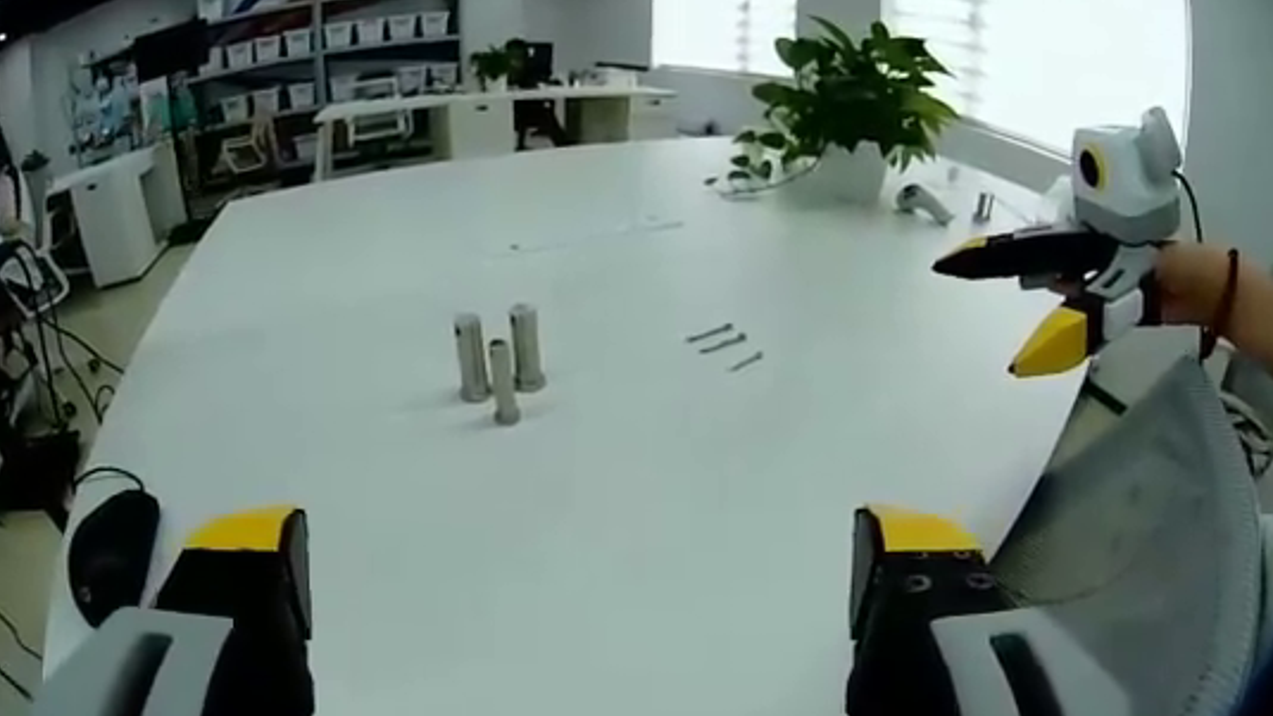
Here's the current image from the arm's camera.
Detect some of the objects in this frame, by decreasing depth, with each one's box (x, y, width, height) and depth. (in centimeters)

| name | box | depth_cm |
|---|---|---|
| white storage bin | [397, 64, 31, 31] | 465.6 |
| white storage bin | [388, 14, 28, 29] | 438.5 |
| white desk | [314, 86, 362, 95] | 286.8 |
| green potted plant | [728, 17, 229, 188] | 75.1 |
| metal cylinder | [509, 304, 36, 88] | 37.2 |
| metal cylinder | [454, 314, 36, 88] | 36.1 |
| metal cylinder | [490, 340, 31, 86] | 34.2 |

